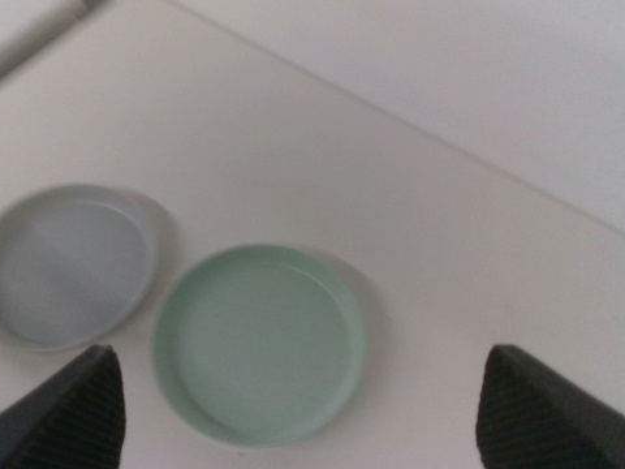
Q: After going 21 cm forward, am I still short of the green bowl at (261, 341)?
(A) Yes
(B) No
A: (A) Yes
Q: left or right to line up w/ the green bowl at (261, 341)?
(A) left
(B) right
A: (A) left
